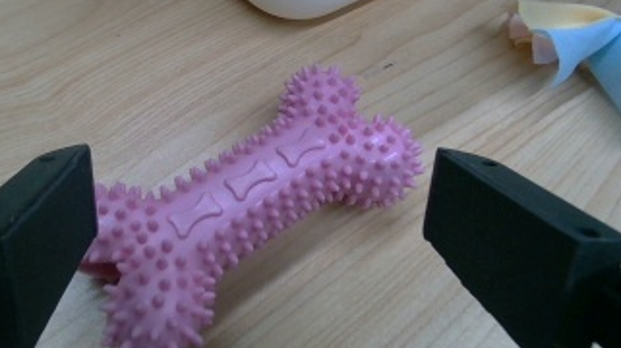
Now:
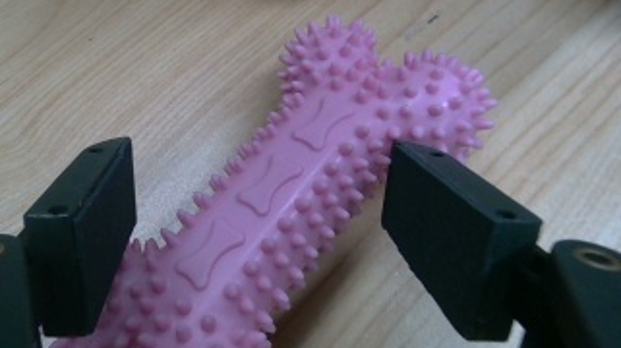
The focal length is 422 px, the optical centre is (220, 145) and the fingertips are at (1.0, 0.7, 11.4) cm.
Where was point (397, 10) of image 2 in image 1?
[362, 55]
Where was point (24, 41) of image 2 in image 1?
[64, 27]
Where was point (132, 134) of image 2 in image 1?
[138, 111]
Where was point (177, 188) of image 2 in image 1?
[172, 158]
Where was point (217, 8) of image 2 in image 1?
[223, 29]
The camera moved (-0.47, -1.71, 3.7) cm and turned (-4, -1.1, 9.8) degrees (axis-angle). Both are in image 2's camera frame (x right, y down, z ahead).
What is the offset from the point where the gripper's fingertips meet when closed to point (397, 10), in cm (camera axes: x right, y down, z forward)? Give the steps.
Match in image 1: (362, 55)
Lens distortion: small
Without the rotation = (362, 55) rotated by (4, 1.1, -9.8) degrees = (353, -1)
Disparity in x = 353 - 397 = -44 px
Pixels from centre = 353 - 220 = 133 px
Depth = (focal length × move right - pixels from centre × move ahead) / disparity = (422 × (-0.47) - 133 × 3.7) / (-44) = (-198.34 - 492.1) / (-44) = -690.44 / (-44) = 15.7 cm
Right of the camera = (x - centre x) × depth / focal length = (397 - 220) × 15.7 / 422 = 6.6 cm
Down from the camera = (y - centre y) × depth / focal length = (10 - 145) × 15.7 / 422 = -5.0 cm
Offset = (right, down, depth) - fingertips = (6.6, -5.0, 15.7) - (1.0, 0.7, 11.4) = (5.6, -5.7, 4.3) cm
Would the fingertips close on that exact spot? no
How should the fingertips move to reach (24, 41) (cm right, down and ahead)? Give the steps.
Match in image 1: (64, 27)
Lens distortion: small
Without the rotation = (64, 27) rotated by (4, 1.1, -9.8) degrees = (50, 24)
Disparity in x = 50 - 24 = 26 px
Pixels from centre = 50 - 220 = -170 px
Depth = (focal length × move right - pixels from centre × move ahead) / disparity = (422 × (-0.47) - (-170) × 3.7) / 26 = (-198.34 - (-629)) / 26 = 430.66 / 26 = 16.6 cm
Right of the camera = (x - centre x) × depth / focal length = (24 - 220) × 16.6 / 422 = -7.7 cm
Down from the camera = (y - centre y) × depth / focal length = (41 - 145) × 16.6 / 422 = -4.1 cm
Offset = (right, down, depth) - fingertips = (-7.7, -4.1, 16.6) - (1.0, 0.7, 11.4) = (-8.7, -4.8, 5.2) cm
Would the fingertips close on that exact spot? no
